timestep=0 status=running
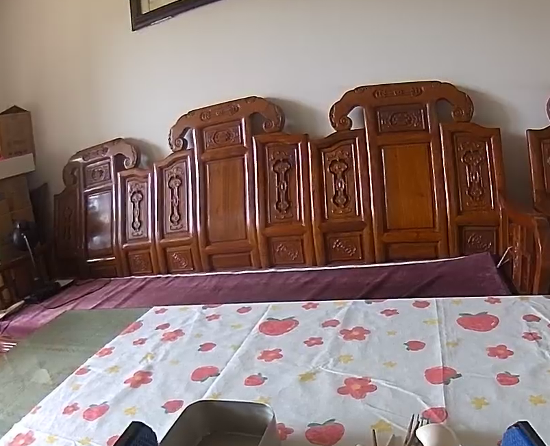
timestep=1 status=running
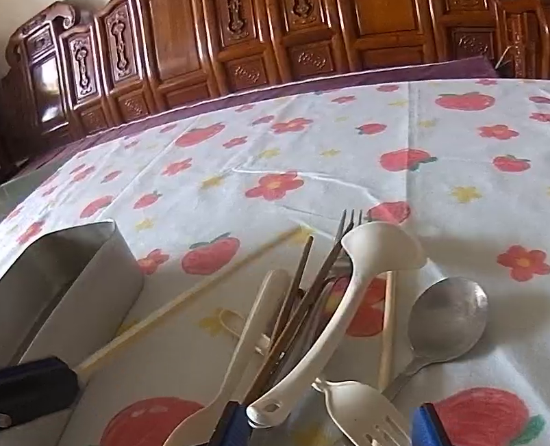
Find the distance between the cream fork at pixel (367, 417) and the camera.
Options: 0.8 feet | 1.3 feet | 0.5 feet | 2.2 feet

0.5 feet

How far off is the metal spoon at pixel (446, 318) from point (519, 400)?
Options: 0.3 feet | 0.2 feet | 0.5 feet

0.2 feet

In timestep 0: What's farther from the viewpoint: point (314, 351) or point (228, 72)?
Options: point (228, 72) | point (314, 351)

point (228, 72)

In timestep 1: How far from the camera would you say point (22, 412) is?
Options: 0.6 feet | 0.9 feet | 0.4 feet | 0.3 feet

0.4 feet

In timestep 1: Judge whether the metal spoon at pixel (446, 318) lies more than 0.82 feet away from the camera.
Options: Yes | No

No

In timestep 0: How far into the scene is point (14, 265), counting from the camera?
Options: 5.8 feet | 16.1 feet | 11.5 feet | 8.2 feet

5.8 feet

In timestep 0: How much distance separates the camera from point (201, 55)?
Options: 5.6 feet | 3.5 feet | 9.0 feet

5.6 feet

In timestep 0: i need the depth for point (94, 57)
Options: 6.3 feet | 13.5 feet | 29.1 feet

6.3 feet

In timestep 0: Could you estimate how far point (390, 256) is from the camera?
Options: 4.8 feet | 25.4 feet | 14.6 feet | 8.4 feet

4.8 feet

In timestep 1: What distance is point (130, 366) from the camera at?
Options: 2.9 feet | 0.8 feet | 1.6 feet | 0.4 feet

0.8 feet

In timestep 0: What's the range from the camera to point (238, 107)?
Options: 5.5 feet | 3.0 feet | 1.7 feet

5.5 feet

